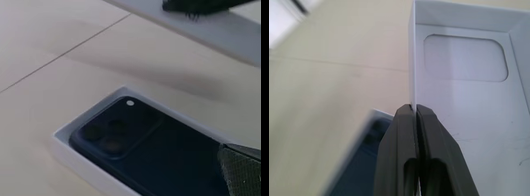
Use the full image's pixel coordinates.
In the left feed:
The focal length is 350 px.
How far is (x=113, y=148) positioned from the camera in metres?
0.236

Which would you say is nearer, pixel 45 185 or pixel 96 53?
pixel 45 185

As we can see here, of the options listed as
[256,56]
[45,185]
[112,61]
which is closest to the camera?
[45,185]

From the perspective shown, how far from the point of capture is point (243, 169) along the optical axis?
0.094 m

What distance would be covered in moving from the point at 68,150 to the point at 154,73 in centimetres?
15.0

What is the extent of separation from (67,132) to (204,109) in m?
0.131

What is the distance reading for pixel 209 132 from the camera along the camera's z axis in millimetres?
263

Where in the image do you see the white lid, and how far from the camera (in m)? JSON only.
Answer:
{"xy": [176, 18], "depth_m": 0.277}

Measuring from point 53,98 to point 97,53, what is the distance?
0.091 metres

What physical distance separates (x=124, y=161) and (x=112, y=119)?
0.040 metres

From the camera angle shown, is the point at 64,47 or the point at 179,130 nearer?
the point at 179,130

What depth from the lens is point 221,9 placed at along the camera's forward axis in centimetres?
26.0

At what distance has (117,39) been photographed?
0.401 metres

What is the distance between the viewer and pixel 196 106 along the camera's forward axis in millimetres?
320

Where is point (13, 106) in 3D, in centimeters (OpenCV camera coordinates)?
(-9.9, 0.7, 28.3)

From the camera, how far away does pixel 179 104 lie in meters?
0.321

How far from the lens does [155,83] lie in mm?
342

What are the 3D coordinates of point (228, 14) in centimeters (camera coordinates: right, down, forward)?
(7.1, -6.2, 27.8)
